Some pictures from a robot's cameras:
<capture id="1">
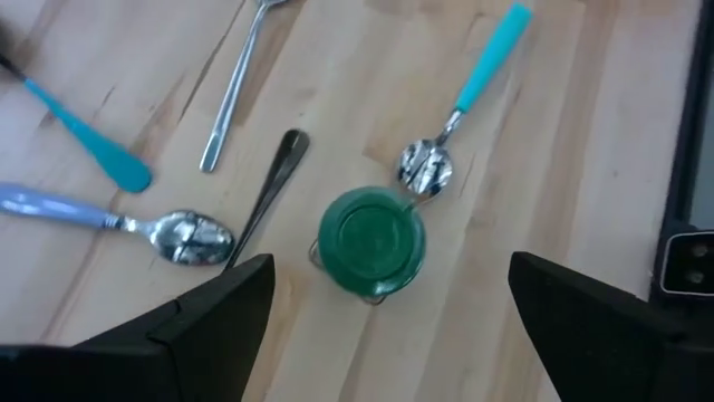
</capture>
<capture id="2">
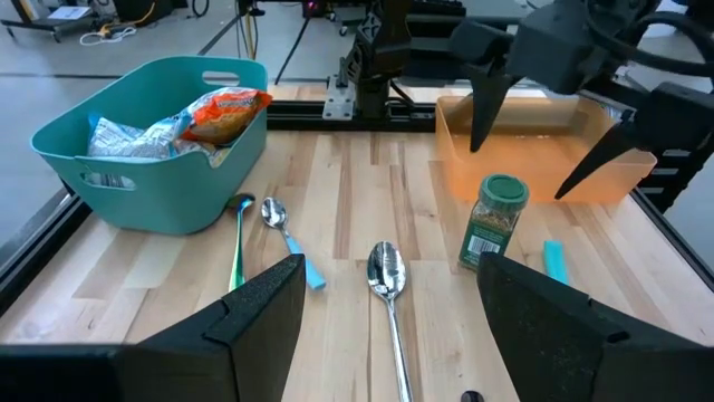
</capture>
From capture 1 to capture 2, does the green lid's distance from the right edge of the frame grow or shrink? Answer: shrink
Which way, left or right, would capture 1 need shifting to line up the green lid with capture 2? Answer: right
